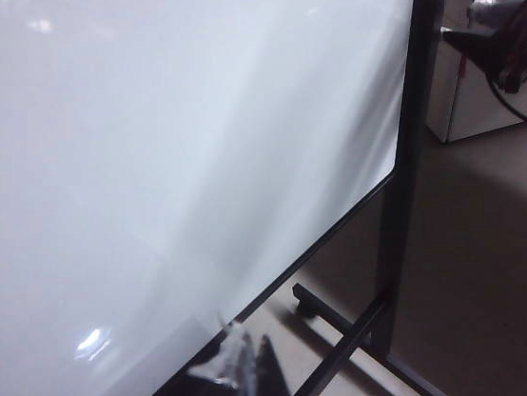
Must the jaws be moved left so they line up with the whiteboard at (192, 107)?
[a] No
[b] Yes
b
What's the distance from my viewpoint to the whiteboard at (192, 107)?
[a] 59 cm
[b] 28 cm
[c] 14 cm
b
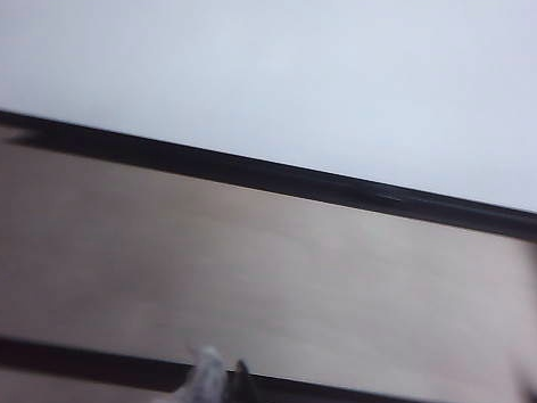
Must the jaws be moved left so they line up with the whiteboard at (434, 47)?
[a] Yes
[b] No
b
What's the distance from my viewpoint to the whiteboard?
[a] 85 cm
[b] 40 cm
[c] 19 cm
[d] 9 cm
b
